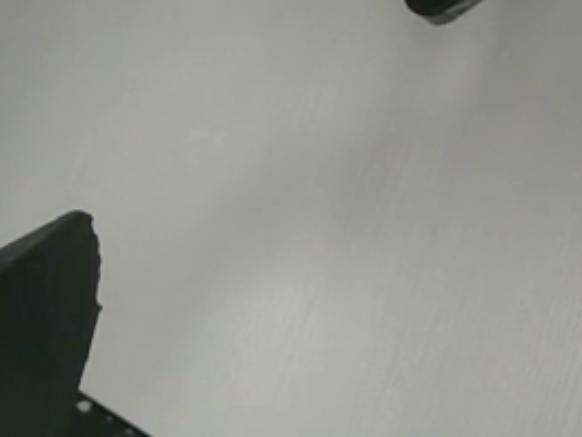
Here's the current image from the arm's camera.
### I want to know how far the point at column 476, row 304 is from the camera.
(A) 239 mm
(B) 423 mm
(B) 423 mm

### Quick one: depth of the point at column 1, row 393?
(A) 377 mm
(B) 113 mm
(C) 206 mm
(B) 113 mm

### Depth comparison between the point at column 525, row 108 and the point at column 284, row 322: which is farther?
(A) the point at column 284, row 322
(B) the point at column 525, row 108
(A) the point at column 284, row 322

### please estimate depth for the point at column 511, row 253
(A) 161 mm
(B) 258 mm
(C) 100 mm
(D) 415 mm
(D) 415 mm

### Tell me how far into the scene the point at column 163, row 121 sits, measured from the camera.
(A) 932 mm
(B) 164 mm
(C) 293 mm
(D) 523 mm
(D) 523 mm

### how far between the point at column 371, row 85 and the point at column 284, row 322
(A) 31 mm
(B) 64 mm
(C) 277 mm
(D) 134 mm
(D) 134 mm

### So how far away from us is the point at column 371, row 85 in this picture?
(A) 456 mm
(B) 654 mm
(A) 456 mm

